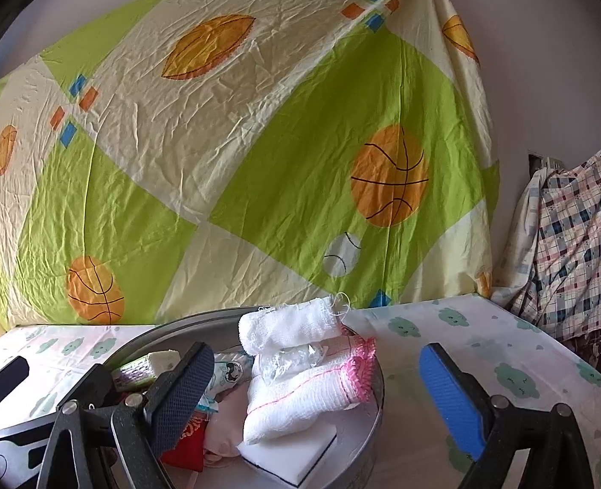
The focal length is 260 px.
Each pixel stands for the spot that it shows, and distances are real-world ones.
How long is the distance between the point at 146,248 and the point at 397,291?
0.425 metres

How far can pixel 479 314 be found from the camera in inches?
13.64

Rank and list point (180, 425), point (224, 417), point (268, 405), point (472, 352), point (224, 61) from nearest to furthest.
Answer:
point (180, 425)
point (268, 405)
point (224, 417)
point (472, 352)
point (224, 61)

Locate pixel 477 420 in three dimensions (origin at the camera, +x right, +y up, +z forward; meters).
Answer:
(0.052, -0.050, 0.051)

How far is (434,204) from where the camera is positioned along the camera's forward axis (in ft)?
1.304

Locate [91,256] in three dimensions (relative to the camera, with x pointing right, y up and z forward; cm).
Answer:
(-36.6, -1.0, 35.0)

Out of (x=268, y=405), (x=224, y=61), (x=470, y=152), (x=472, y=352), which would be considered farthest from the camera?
(x=470, y=152)

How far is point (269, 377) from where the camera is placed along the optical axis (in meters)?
0.179

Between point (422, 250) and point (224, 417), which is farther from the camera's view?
point (422, 250)

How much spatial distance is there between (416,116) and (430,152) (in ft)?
0.214

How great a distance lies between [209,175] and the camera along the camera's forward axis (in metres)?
0.354

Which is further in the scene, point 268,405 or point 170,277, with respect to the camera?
point 170,277

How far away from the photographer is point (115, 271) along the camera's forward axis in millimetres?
365

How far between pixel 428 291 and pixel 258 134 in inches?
15.31

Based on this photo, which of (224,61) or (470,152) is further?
(470,152)

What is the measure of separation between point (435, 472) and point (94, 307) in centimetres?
56.5

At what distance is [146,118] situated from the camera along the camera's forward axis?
321mm

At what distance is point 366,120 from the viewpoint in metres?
0.373

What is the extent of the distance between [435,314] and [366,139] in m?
0.303

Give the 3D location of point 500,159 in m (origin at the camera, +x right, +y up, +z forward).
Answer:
(0.399, 0.185, 0.397)

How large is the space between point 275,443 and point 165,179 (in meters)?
0.361

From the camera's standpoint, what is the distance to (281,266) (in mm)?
416

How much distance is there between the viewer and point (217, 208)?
37.3 cm
